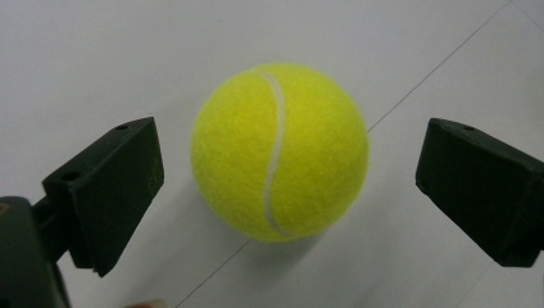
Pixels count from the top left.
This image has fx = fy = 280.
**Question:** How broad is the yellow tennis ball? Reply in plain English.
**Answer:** Something like 2.3 inches.

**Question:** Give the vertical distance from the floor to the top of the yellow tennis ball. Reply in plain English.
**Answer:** It reaches 2.5 inches.

